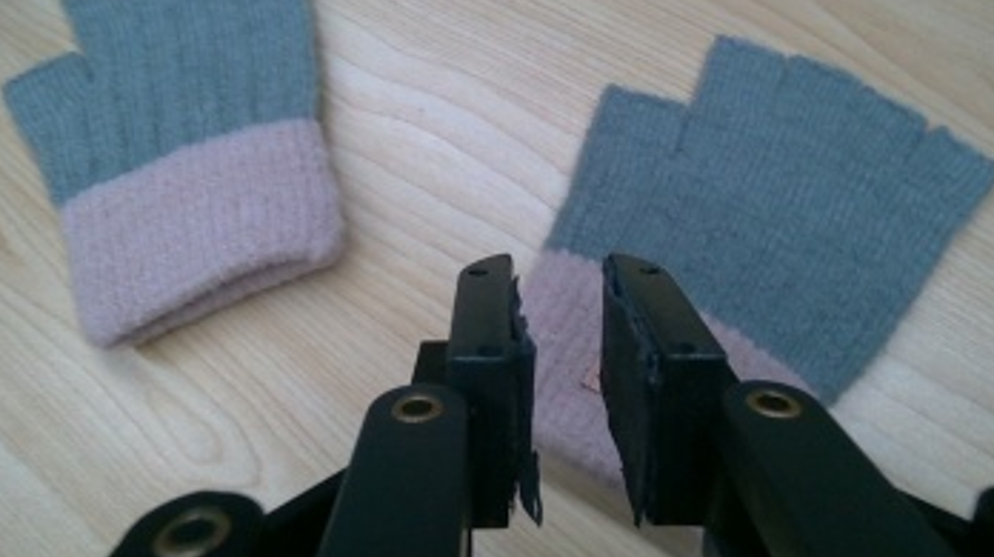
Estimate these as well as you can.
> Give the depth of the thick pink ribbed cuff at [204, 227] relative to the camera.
191 millimeters
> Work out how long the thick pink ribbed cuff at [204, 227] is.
83 millimeters
